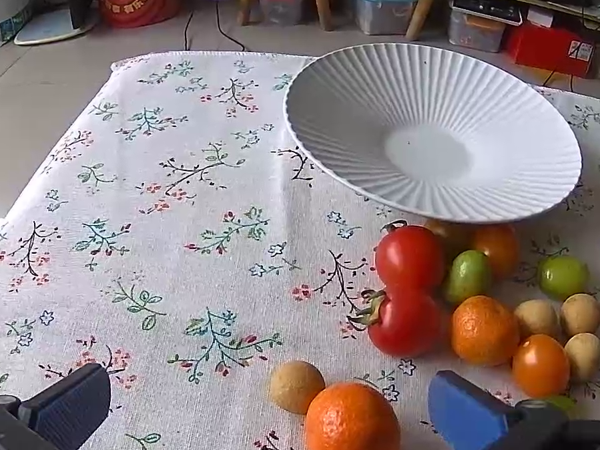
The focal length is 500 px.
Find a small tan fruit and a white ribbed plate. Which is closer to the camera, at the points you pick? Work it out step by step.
Small tan fruit: at (297, 383), depth ≈ 21.1 cm
White ribbed plate: at (434, 133), depth ≈ 34.6 cm
Compare the depths: 21.1 < 34.6
Answer: small tan fruit
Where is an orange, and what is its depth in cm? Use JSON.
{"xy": [352, 428], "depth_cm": 18.0}
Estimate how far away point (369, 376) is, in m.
0.233
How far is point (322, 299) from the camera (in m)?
0.263
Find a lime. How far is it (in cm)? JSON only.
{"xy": [471, 268], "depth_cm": 24.0}
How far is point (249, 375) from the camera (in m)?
0.236
